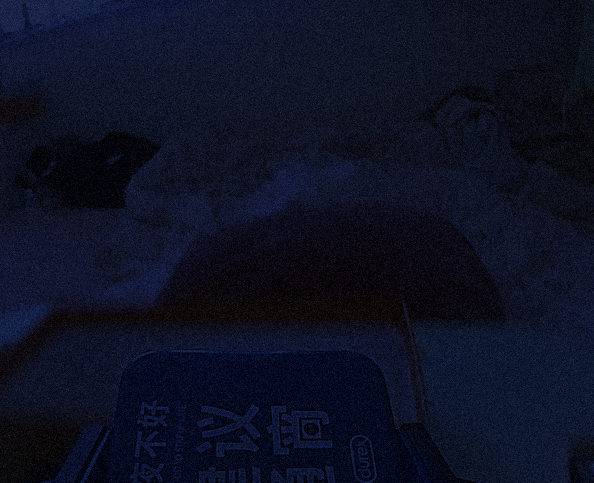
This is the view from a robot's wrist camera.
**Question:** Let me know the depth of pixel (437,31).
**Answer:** From the viewpoint of this photo, pixel (437,31) is 130.2 cm away.

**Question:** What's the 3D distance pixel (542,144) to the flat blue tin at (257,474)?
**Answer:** A straight line from pixel (542,144) to the flat blue tin at (257,474) would be 124.1 cm long.

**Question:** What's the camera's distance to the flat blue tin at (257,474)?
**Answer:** From where the picture was taken, the flat blue tin at (257,474) is about 9.5 cm away.

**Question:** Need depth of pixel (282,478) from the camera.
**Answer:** Pixel (282,478) lies at roughly 9.4 cm from the camera.

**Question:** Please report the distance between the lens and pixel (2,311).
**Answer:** Along the camera's viewing axis, pixel (2,311) is 87.1 cm out.

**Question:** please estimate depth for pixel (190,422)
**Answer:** The distance from the camera to pixel (190,422) is 10.4 cm.

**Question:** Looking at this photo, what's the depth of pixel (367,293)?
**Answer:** The camera sees pixel (367,293) at a depth of 44.4 cm.

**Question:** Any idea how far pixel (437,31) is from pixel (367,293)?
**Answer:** Pixel (437,31) and pixel (367,293) are 110.9 cm apart.

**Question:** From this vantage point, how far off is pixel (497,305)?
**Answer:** The camera's distance to pixel (497,305) comes out to 47.0 cm.

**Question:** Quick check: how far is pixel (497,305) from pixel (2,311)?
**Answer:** Straight-line distance, pixel (497,305) to pixel (2,311): 85.6 cm.

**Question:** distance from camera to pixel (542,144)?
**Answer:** The estimated depth of pixel (542,144) from the camera is 114.1 cm.

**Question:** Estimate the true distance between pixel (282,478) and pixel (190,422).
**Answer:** Pixel (190,422) lies at a distance from pixel (282,478) of about 2.4 cm.

